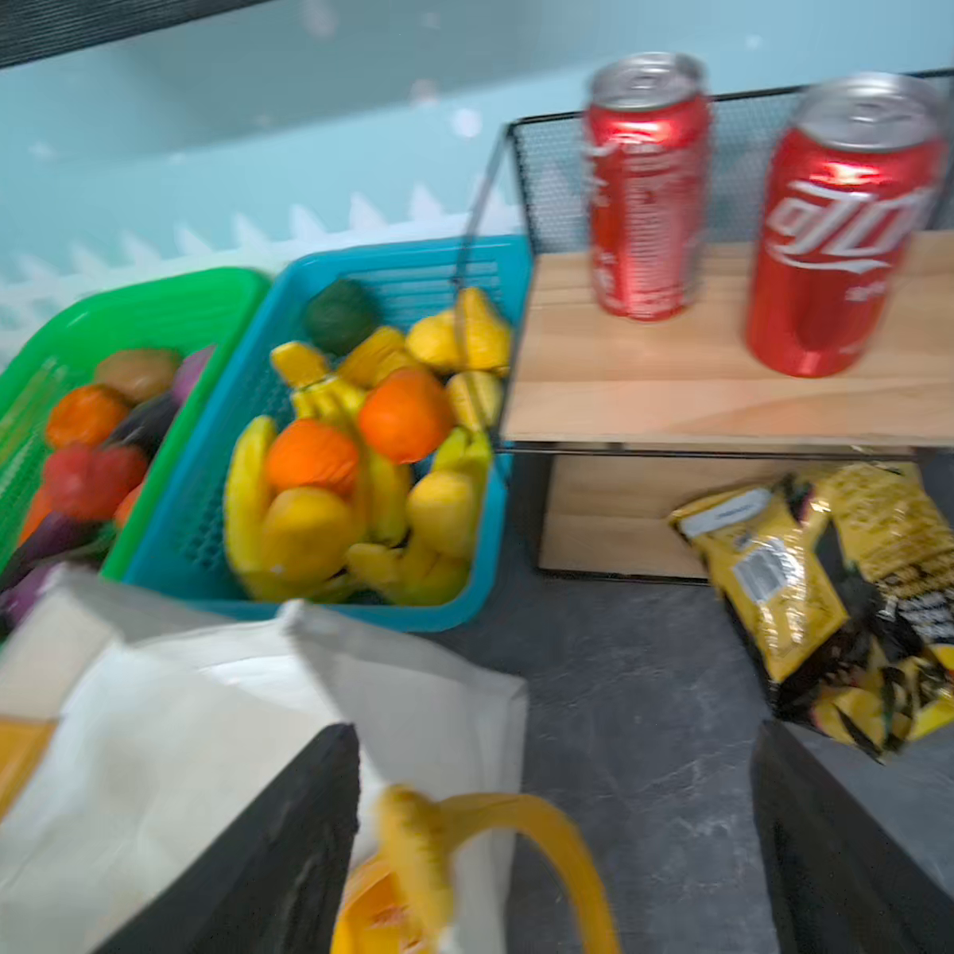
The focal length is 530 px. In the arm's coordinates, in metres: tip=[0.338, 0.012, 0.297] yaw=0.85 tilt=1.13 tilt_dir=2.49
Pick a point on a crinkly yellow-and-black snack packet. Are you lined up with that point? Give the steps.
Crinkly yellow-and-black snack packet: pixel (882, 644)
Spot straight below the gripper: (624, 854)
Gap right in the picture ~ 0.179 m
Gap up in the picture ~ 0.103 m
Picture right, in the arm's axes = (cos(yaw), sin(yaw)) = (cos(0.85), sin(0.85)) = (0.660, 0.751)
Picture up, in the arm's axes = (-sin(yaw), cos(yaw)) = (-0.751, 0.660)
Move = gap right * picture right + gap up * picture up = 0.179 * (0.660, 0.751) + 0.103 * (-0.751, 0.660) = (0.041, 0.202) m
Goal = tip + move = (0.338, 0.012) + (0.041, 0.202) = (0.379, 0.214) m
Distance to move = sqrt(0.041**2 + 0.202**2) = 0.206 m
Lined up (within 0.02 m)? 0.206 >= 0.02, so no
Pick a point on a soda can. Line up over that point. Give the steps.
Soda can: pixel (856, 167)
Spot straight below the gripper: (624, 854)
Gap right in the picture ~ 0.114 m
Gap up in the picture ~ 0.180 m
Picture right, in the arm's axes = (cos(yaw), sin(yaw)) = (cos(0.85), sin(0.85)) = (0.660, 0.751)
Picture up, in the arm's axes = (-sin(yaw), cos(yaw)) = (-0.751, 0.660)
Move = gap right * picture right + gap up * picture up = 0.114 * (0.660, 0.751) + 0.180 * (-0.751, 0.660) = (-0.060, 0.204) m
Goal = tip + move = (0.338, 0.012) + (-0.060, 0.204) = (0.278, 0.216) m
Distance to move = sqrt((-0.060)**2 + 0.204**2) = 0.213 m
Lined up already (within 0.02 m)? 0.213 >= 0.02, so no
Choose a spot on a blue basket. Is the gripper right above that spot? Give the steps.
Blue basket: pixel (178, 564)
Spot straight below the gripper: (624, 854)
Gap right in the picture ~ -0.303 m
Gap up in the picture ~ 0.163 m
Picture right, in the arm's axes = (cos(yaw), sin(yaw)) = (cos(0.85), sin(0.85)) = (0.660, 0.751)
Picture up, in the arm's axes = (-sin(yaw), cos(yaw)) = (-0.751, 0.660)
Move = gap right * picture right + gap up * picture up = -0.303 * (0.660, 0.751) + 0.163 * (-0.751, 0.660) = (-0.322, -0.120) m
Goal = tip + move = (0.338, 0.012) + (-0.322, -0.120) = (0.016, -0.108) m
Distance to move = sqrt((-0.322)**2 + (-0.120)**2) = 0.344 m
Lined up (within 0.02 m)? 0.344 >= 0.02, so no
